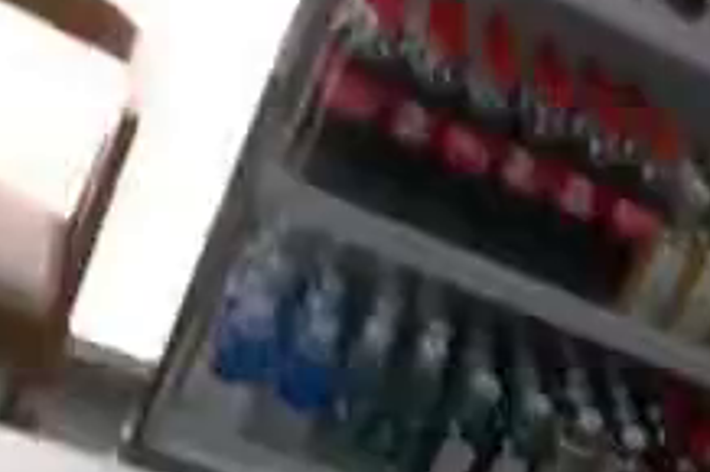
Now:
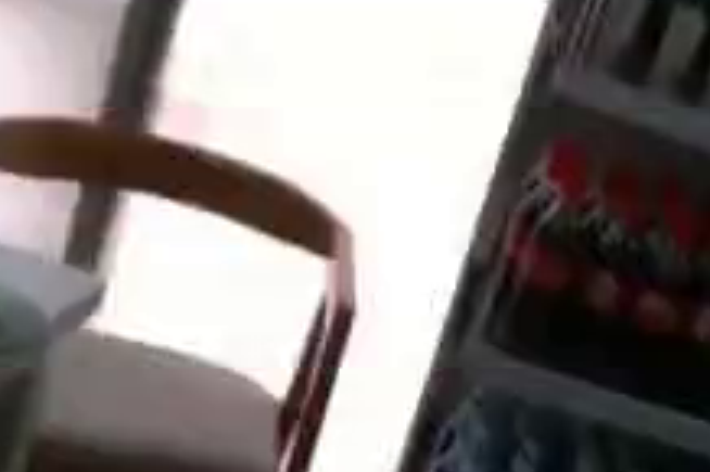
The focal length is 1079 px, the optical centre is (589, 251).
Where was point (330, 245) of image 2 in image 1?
[124, 48]
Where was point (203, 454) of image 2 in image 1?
out of view
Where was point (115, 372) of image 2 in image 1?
out of view
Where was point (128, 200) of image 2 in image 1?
out of view
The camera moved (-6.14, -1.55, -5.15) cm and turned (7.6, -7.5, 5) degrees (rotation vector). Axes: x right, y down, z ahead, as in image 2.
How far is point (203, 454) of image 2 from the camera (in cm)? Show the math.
Same point in image 1: out of view, so can't triangulate
Depth ≈ 130.8 cm
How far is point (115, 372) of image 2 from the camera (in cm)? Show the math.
Same point in image 1: out of view, so can't triangulate
Depth ≈ 142.7 cm
